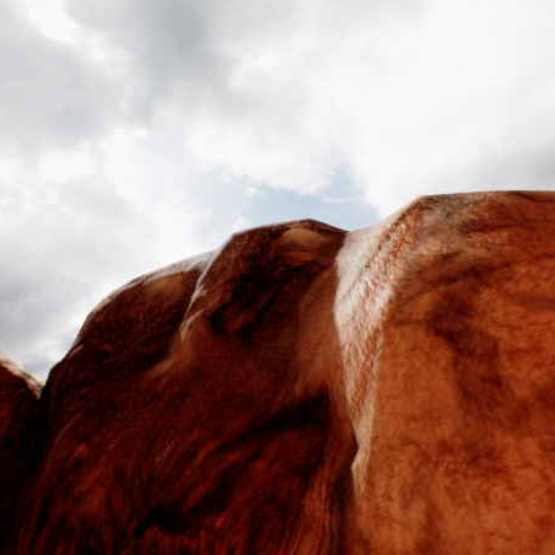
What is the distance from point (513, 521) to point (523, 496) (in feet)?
0.56

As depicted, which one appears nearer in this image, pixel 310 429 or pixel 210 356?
pixel 310 429

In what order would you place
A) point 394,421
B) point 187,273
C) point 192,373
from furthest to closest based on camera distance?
point 187,273 > point 192,373 > point 394,421

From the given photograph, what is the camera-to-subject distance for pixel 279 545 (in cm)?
454

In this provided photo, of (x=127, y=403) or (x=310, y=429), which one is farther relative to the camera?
(x=127, y=403)

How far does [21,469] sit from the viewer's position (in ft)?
35.7

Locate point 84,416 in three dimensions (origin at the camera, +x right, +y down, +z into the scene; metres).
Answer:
(-4.33, 3.06, 8.99)

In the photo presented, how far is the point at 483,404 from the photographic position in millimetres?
3321

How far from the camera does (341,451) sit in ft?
14.6

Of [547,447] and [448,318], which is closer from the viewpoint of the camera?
[547,447]

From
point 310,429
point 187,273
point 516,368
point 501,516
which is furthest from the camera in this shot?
point 187,273

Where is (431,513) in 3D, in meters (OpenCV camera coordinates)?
(1.16, 1.77, 3.27)

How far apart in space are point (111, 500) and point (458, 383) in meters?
5.93

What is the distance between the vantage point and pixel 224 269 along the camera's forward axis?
8.99 metres

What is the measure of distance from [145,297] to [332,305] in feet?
24.4

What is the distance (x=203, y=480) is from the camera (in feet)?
17.7

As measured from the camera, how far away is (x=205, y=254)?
11.8m

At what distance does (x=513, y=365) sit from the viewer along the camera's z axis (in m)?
3.32

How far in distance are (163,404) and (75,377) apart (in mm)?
5083

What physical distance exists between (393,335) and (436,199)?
2.46 metres

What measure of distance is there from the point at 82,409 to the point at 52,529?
235 centimetres

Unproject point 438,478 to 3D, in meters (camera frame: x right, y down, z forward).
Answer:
(1.25, 1.54, 3.32)

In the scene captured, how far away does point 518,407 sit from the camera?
3170 millimetres
